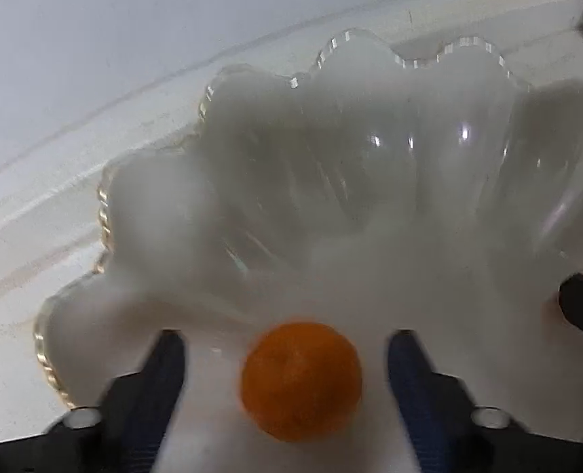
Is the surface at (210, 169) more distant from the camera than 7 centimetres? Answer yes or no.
yes
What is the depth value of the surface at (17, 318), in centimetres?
~19.6 centimetres
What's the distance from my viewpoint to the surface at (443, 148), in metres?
~0.194 metres
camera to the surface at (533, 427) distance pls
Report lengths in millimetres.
~148 millimetres
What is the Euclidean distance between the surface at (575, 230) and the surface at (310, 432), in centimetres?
~15.9 centimetres
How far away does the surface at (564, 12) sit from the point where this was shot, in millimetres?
~277 millimetres
